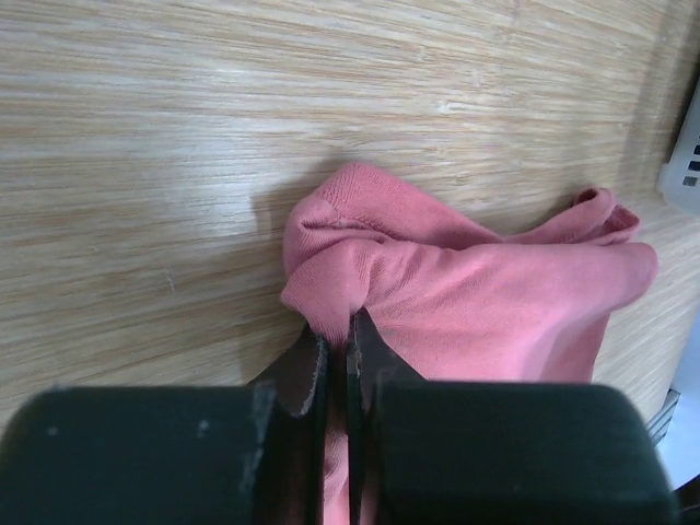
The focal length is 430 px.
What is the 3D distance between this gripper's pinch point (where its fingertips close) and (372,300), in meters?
0.01

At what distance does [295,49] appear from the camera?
117mm

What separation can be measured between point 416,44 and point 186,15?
0.07m

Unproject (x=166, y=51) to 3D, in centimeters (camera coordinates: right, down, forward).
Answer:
(-4.3, -4.9, 9.8)

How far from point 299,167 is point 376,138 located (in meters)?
0.03

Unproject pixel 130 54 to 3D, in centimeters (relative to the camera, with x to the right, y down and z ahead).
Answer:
(-4.9, -4.7, 9.4)

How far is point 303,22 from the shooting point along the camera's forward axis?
116 millimetres

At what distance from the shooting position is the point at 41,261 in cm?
9.6

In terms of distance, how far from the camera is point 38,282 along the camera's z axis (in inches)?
3.80

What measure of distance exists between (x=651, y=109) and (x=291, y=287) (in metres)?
0.27

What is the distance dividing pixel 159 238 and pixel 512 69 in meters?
0.15

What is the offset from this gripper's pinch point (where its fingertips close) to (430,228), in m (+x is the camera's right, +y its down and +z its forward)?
(0.033, -0.032, 0.013)

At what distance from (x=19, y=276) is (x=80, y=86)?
43mm

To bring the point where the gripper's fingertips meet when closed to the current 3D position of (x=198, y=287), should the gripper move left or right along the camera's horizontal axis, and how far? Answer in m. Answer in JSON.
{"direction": "left", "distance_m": 0.039}

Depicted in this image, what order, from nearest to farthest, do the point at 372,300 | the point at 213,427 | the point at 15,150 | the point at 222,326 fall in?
1. the point at 213,427
2. the point at 15,150
3. the point at 222,326
4. the point at 372,300

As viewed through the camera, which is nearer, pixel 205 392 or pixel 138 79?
pixel 205 392

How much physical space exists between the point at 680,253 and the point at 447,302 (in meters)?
0.36

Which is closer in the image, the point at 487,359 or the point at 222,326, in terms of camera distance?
the point at 222,326

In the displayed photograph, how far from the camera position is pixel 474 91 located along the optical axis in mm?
164

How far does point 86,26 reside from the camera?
8.8 centimetres

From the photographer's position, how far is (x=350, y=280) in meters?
0.14

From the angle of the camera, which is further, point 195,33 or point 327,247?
point 327,247

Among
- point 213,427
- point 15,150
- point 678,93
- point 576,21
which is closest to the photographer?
point 213,427

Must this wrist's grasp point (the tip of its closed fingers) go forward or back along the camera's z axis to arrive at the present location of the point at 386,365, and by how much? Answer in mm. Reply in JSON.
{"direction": "back", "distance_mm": 56}

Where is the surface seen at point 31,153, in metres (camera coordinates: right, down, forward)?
(-0.067, -0.023, 0.089)

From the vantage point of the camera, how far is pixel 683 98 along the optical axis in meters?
0.29

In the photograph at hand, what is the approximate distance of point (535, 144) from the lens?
0.659 ft
